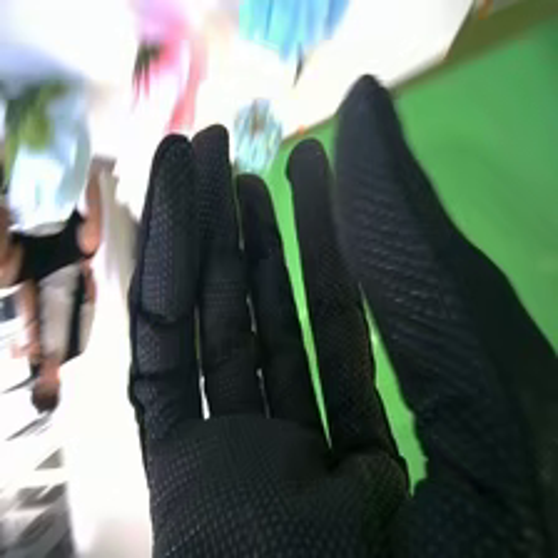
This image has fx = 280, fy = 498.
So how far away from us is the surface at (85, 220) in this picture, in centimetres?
205.2 cm.
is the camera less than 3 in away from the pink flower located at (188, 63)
No.
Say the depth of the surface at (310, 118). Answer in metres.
0.321 m.
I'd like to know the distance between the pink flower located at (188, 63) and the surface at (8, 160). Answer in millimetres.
95 mm.
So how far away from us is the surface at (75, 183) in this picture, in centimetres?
15.3 cm.
